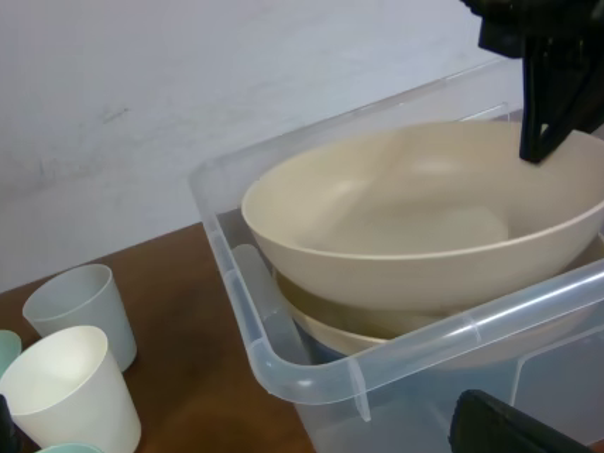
**Question:** Which way, and how far, should the hand shift sideways to be centered on the container near (599, 380)? Measure in cm.
**Answer:** Maybe 16.2 cm to the right.

**Question:** Distance, please: fingertips to the beige bowl near (421, 185). Measure in cm.
**Answer:** 30.5 cm in a straight line.

**Question:** From the tips of the fingers, how far forward along the approach axis is the container near (599, 380)? Measure in cm.
**Answer:** 8.7 cm.

